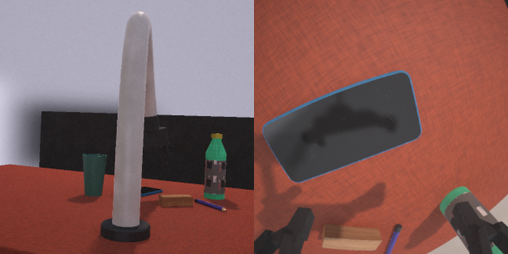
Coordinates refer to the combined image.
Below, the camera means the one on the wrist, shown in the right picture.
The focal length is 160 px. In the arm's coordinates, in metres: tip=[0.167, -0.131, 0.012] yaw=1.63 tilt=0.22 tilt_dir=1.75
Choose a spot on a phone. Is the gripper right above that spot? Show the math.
Phone: pixel (345, 126)
Going straight down, the gripper lands at: (365, 157)
Offset right in the image ~ -0.016 m
Offset up in the image ~ 0.037 m
Image right, in the arm's axes = (cos(yaw), sin(yaw)) = (cos(1.63), sin(1.63)) = (-0.059, 0.998)
Image up, in the arm's axes = (-sin(yaw), cos(yaw)) = (-0.998, -0.059)
Move = offset right * image right + offset up * image up = -0.016 * (-0.059, 0.998) + 0.037 * (-0.998, -0.059) = (-0.036, -0.018) m
Goal = tip + move = (0.167, -0.131) + (-0.036, -0.018) = (0.131, -0.149) m
Length of the move = sqrt((-0.036)**2 + (-0.018)**2) = 0.040 m
Lined up (within 0.02 m)? 0.040 >= 0.02, so no
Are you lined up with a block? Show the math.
Block: pixel (350, 238)
Going straight down, the gripper lands at: (365, 157)
Offset right in the image ~ -0.034 m
Offset up in the image ~ -0.110 m
Image right, in the arm's axes = (cos(yaw), sin(yaw)) = (cos(1.63), sin(1.63)) = (-0.059, 0.998)
Image up, in the arm's axes = (-sin(yaw), cos(yaw)) = (-0.998, -0.059)
Move = offset right * image right + offset up * image up = -0.034 * (-0.059, 0.998) + (-0.110) * (-0.998, -0.059) = (0.112, -0.027) m
Goal = tip + move = (0.167, -0.131) + (0.112, -0.027) = (0.279, -0.158) m
Length of the move = sqrt(0.112**2 + (-0.027)**2) = 0.115 m
Lined up (within 0.02 m)? 0.115 >= 0.02, so no
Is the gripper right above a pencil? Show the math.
Pencil: pixel (393, 240)
Going straight down, the gripper lands at: (365, 157)
Offset right in the image ~ 0.031 m
Offset up in the image ~ -0.162 m
Image right, in the arm's axes = (cos(yaw), sin(yaw)) = (cos(1.63), sin(1.63)) = (-0.059, 0.998)
Image up, in the arm's axes = (-sin(yaw), cos(yaw)) = (-0.998, -0.059)
Move = offset right * image right + offset up * image up = 0.031 * (-0.059, 0.998) + (-0.162) * (-0.998, -0.059) = (0.160, 0.040) m
Goal = tip + move = (0.167, -0.131) + (0.160, 0.040) = (0.327, -0.091) m
Length of the move = sqrt(0.160**2 + 0.040**2) = 0.165 m
Lined up (within 0.02 m)? 0.165 >= 0.02, so no
